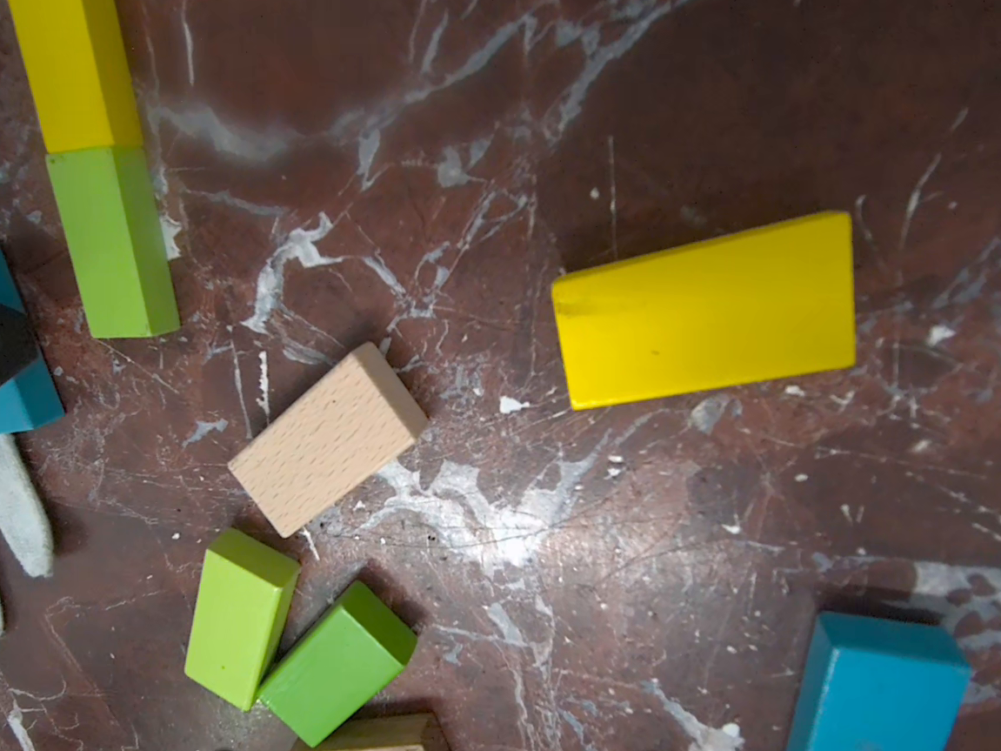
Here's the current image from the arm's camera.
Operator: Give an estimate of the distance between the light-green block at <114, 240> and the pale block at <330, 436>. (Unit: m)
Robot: 0.083 m.
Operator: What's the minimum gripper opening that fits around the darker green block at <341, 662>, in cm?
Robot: 3.1 cm.
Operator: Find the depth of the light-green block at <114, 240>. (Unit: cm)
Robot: 17.1 cm.
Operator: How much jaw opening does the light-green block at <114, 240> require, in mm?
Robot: 28 mm.
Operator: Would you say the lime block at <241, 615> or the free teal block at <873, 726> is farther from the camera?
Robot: The lime block.
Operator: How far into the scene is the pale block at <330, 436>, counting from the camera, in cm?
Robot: 17.1 cm.
